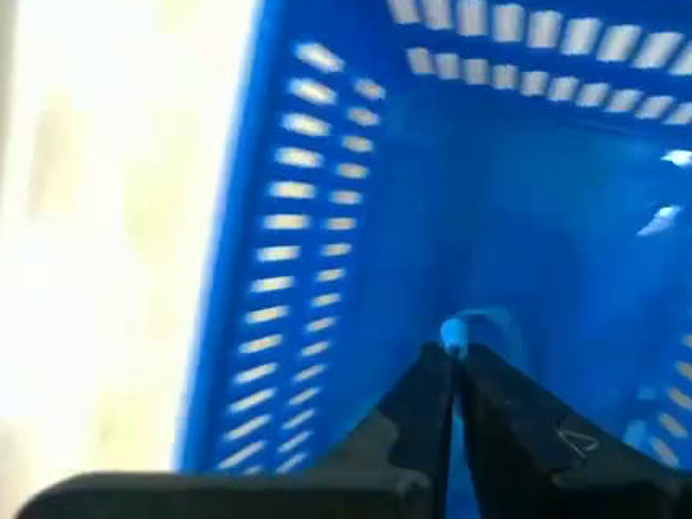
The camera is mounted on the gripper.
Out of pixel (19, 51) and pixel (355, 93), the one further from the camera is pixel (19, 51).
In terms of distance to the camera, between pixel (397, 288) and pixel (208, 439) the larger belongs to pixel (397, 288).
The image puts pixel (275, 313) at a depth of 12.0 centimeters.
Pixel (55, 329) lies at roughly 18.9 centimeters from the camera.
